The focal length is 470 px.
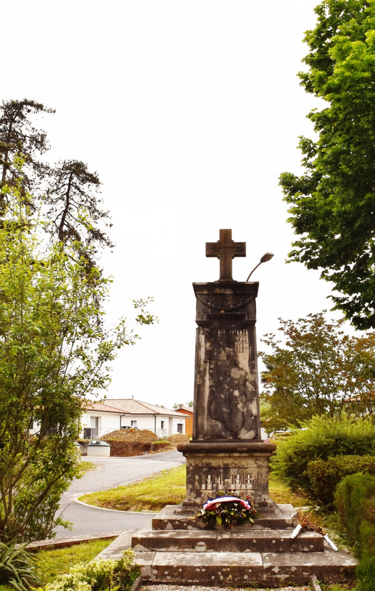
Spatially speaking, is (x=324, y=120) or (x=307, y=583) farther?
(x=324, y=120)

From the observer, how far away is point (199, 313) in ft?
27.1

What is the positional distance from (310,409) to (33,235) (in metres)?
17.0

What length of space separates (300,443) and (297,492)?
1.15 metres

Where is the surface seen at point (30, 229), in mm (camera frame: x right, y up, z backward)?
(-2263, 945, -6797)

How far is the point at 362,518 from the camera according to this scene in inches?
236

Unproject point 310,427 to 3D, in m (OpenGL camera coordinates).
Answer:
(3.23, -3.49, -12.46)

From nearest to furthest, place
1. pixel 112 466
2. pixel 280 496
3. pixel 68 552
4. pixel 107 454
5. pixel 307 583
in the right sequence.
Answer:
pixel 307 583, pixel 68 552, pixel 280 496, pixel 112 466, pixel 107 454

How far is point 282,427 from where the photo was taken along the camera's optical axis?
21156 millimetres

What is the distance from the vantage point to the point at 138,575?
5371 millimetres

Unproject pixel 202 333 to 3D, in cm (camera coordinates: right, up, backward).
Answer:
(26, -66, -816)

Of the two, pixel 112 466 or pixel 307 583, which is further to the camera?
pixel 112 466

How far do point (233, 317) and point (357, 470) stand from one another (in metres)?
3.88

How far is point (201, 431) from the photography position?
7.69 meters

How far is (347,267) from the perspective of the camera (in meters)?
11.5

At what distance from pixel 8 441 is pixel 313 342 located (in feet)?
56.0

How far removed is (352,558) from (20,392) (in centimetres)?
457

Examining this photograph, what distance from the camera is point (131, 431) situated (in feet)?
143

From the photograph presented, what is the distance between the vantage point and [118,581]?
195 inches

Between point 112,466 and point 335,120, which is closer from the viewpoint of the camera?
point 335,120

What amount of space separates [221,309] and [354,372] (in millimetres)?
14374

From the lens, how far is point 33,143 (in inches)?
709

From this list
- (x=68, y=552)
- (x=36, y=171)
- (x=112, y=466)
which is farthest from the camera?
(x=112, y=466)
